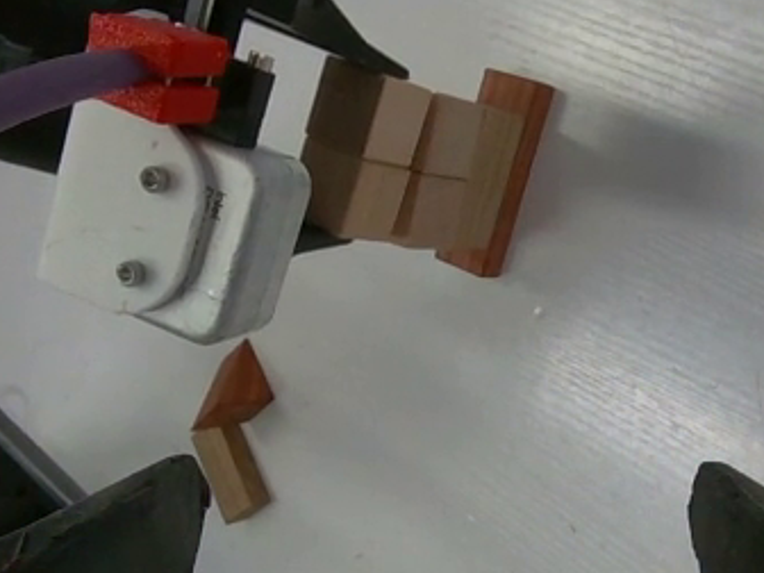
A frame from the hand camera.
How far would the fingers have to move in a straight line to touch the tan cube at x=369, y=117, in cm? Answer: About 20.0 centimeters from the tan cube at x=369, y=117.
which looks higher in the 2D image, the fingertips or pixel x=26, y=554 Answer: The fingertips are higher in the 2D image.
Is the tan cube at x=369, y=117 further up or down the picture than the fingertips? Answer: The tan cube at x=369, y=117 is further up in the picture.
